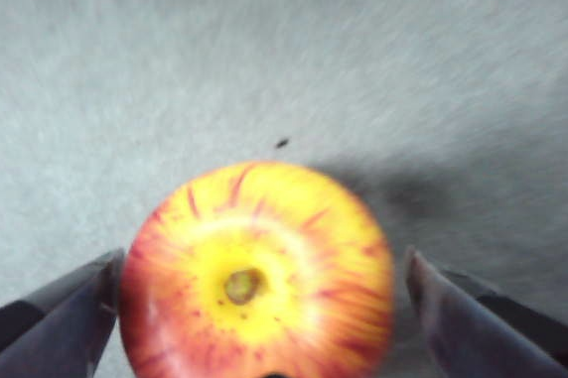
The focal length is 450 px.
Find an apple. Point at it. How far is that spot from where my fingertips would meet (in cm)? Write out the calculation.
Where the fingertips would meet: at (267, 259), depth ≈ 13.4 cm
Apple: at (254, 288), depth ≈ 9.7 cm
Ahead = object depth − fingertip depth = 9.7 − 13.4 = -3.7 cm
Right of the fingertips ≈ -0.3 cm
Down from the fingertips ≈ -0.1 cm
Distance = √(ahead² + right² + down²) = √((-3.7)² + (-0.3)² + (-0.1)²) = 3.7 cm
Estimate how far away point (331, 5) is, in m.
0.170
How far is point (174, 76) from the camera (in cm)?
17.1
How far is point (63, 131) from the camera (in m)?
0.171
